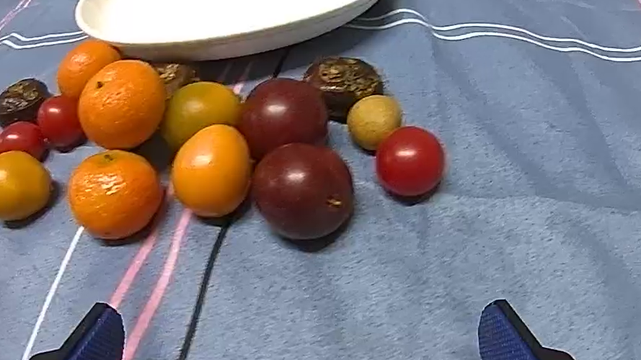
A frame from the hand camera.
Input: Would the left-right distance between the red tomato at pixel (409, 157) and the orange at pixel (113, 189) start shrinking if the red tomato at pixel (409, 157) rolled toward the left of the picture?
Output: yes
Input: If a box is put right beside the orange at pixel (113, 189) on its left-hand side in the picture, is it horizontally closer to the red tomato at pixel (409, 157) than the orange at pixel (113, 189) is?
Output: no
